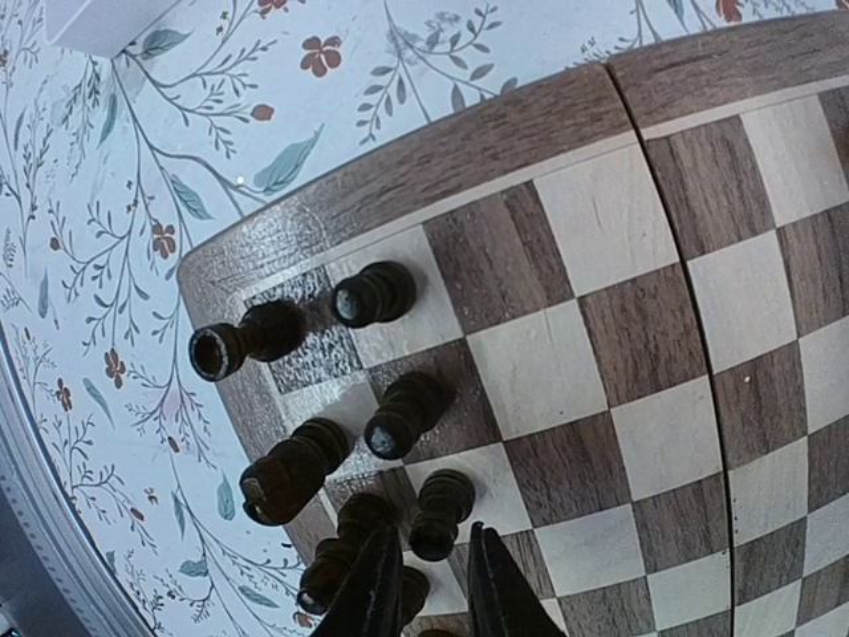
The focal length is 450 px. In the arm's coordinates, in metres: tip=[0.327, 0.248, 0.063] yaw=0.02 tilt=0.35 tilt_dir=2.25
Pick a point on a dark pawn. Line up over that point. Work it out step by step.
Dark pawn: pixel (269, 332)
Going straight down, the gripper lands at: (442, 517)
Error right in the picture ~ -0.047 m
Error up in the picture ~ 0.044 m
Picture right, in the arm's axes = (cos(yaw), sin(yaw)) = (cos(0.02), sin(0.02)) = (1.000, 0.020)
Picture up, in the arm's axes = (-sin(yaw), cos(yaw)) = (-0.020, 1.000)
Move = error right * picture right + error up * picture up = -0.047 * (1.000, 0.020) + 0.044 * (-0.020, 1.000) = (-0.048, 0.043) m
Target = tip + move = (0.327, 0.248) + (-0.048, 0.043) = (0.279, 0.291) m
Distance to move = sqrt((-0.048)**2 + 0.043**2) = 0.064 m
Already lined up (within 0.02 m)? 0.064 >= 0.02, so no
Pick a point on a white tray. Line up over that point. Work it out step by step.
White tray: pixel (98, 27)
Going straight down, the gripper lands at: (442, 517)
Error right in the picture ~ -0.146 m
Error up in the picture ~ 0.169 m
Picture right, in the arm's axes = (cos(yaw), sin(yaw)) = (cos(0.02), sin(0.02)) = (1.000, 0.020)
Picture up, in the arm's axes = (-sin(yaw), cos(yaw)) = (-0.020, 1.000)
Move = error right * picture right + error up * picture up = -0.146 * (1.000, 0.020) + 0.169 * (-0.020, 1.000) = (-0.149, 0.166) m
Target = tip + move = (0.327, 0.248) + (-0.149, 0.166) = (0.178, 0.414) m
Distance to move = sqrt((-0.149)**2 + 0.166**2) = 0.223 m
Already lined up (within 0.02 m)? 0.223 >= 0.02, so no
